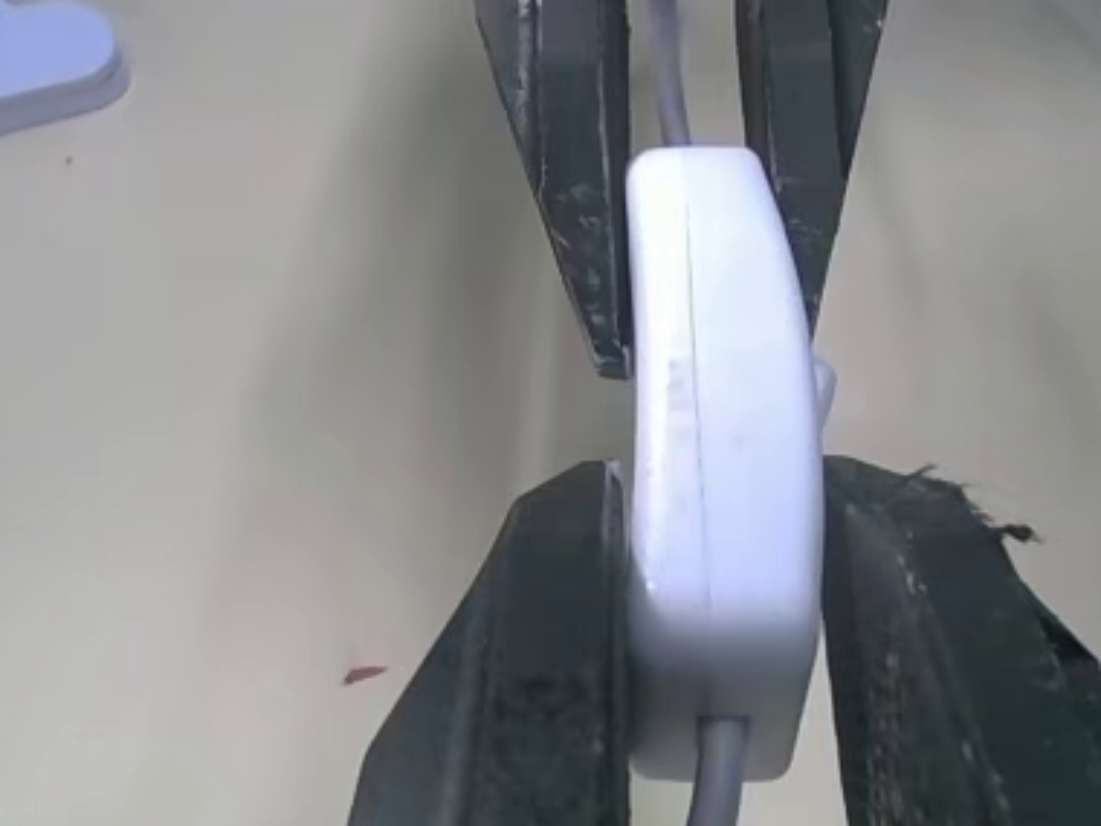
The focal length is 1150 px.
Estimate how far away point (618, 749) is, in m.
0.064
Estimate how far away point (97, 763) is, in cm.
17.7
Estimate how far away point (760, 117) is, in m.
0.120
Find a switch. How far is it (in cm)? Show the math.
Position in the image: (722, 415)
Edges: (629, 500), (820, 498)
Size in the image = √((820 − 629)² + (500 − 498)²) = 191 px
Actual size ≈ 1.4 cm
Distance from the camera = focal length × actual size / size in the image = 1150 × 1.4 / 191 = 8.4 cm
